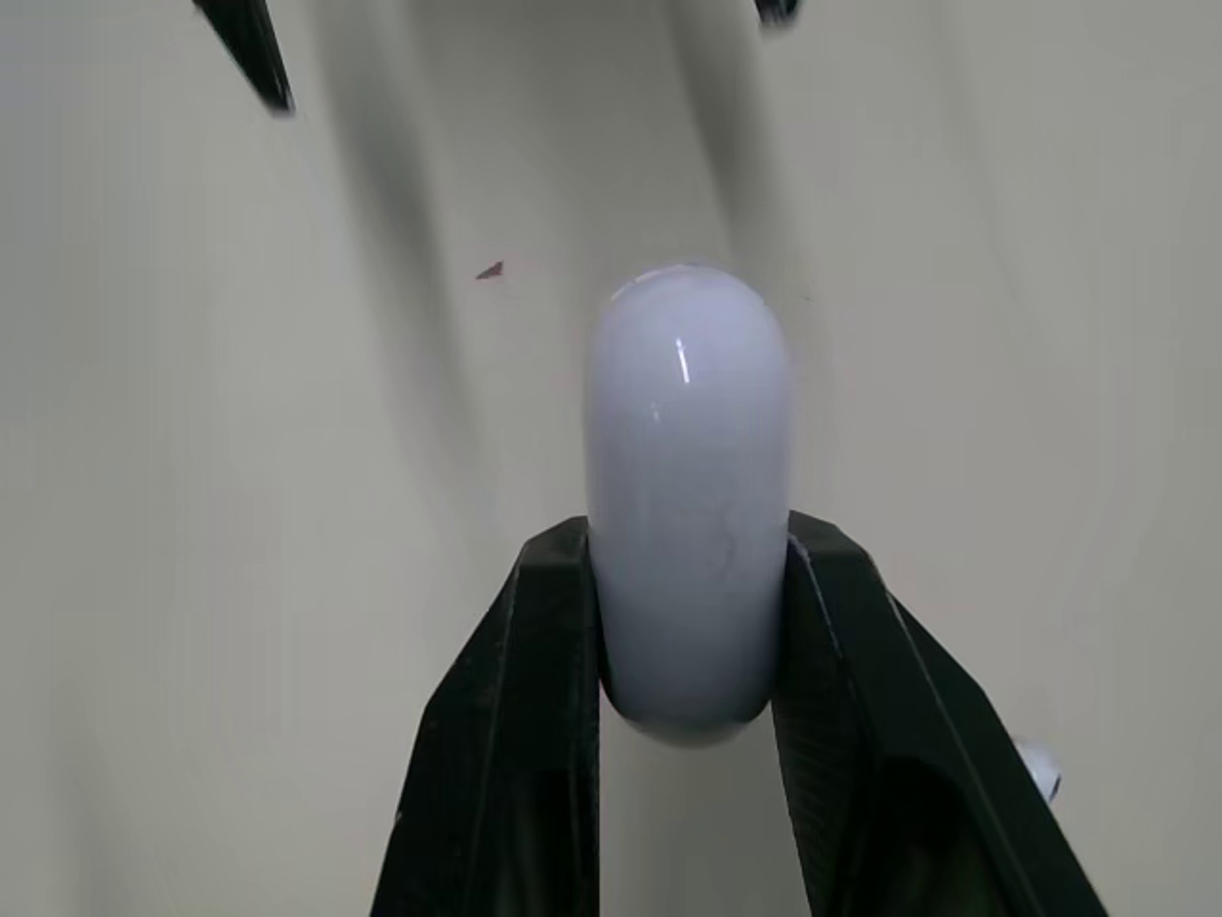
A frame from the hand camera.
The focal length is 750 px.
Physically, the white earbud at pixel (690, 367) is about 49 mm in length.
The span of the white earbud at pixel (690, 367) from edge to edge is 20 mm.
The camera sees the white earbud at pixel (690, 367) at a depth of 71 mm.
